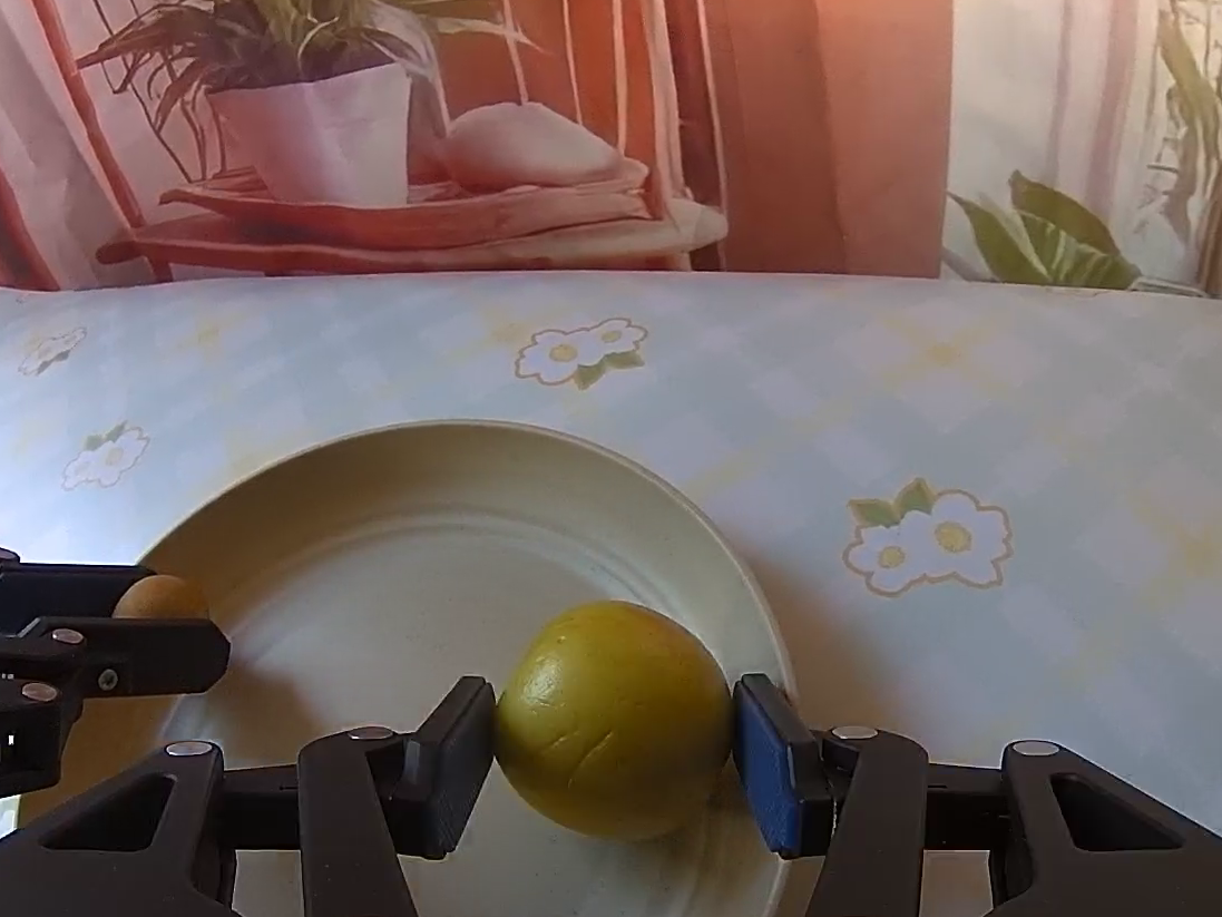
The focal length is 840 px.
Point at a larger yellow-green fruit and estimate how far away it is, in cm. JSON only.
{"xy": [613, 715], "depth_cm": 12.0}
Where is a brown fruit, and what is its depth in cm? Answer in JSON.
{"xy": [152, 595], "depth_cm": 18.2}
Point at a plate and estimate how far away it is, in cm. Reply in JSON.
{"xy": [385, 547], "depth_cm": 23.1}
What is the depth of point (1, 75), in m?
0.417
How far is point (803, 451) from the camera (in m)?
0.240
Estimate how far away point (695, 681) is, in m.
0.126
